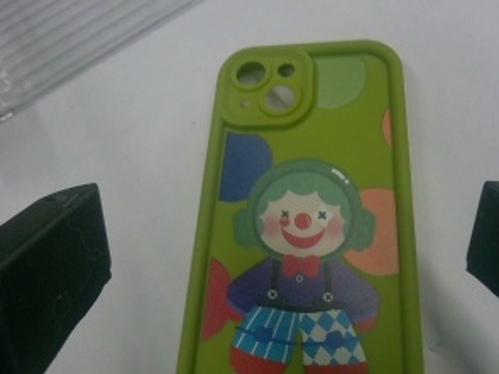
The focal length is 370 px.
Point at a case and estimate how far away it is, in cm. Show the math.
Pixel: (301, 168)
Opposite edges: (198, 223), (413, 223)
Span in pixels = 413 - 198 = 215 px
True span ≈ 7.5 cm
Depth = focal length * true span / span in pixels = 370 * 7.5 / 215 = 12.9 cm
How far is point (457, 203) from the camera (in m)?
0.13
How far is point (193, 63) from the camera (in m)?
0.18
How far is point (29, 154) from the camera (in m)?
0.18
